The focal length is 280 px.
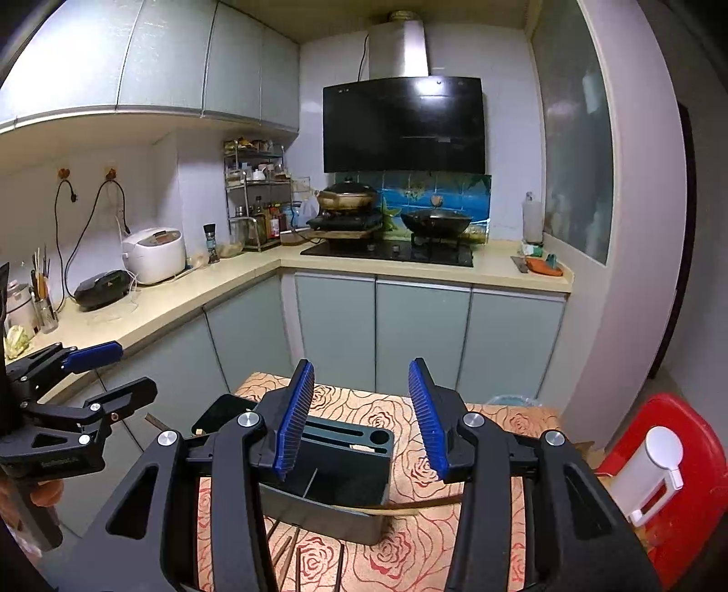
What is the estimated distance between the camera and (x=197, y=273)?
101.1 cm

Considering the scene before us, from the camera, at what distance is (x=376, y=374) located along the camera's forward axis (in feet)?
4.075

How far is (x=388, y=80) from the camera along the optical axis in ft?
3.641

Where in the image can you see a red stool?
(699, 440)

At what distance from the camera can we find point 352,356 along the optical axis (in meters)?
1.250

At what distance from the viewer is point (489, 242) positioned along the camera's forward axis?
4.539 ft

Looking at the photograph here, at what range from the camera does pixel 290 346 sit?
136.2 centimetres

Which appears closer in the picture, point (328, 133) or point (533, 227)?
point (533, 227)

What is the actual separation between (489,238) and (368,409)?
4.044ft

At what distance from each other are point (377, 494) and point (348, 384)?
1098 millimetres

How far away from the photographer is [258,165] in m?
1.326

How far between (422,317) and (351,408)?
63.2 cm

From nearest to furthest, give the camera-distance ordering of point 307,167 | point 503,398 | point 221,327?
point 221,327 → point 503,398 → point 307,167

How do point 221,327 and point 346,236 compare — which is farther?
point 346,236

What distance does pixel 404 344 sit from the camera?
113.6 cm

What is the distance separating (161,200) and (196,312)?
0.729 metres

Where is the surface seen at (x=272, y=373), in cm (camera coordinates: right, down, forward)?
(-41.6, 34.7, 123.2)

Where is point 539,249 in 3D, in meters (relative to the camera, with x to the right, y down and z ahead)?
(0.874, -0.243, 1.163)
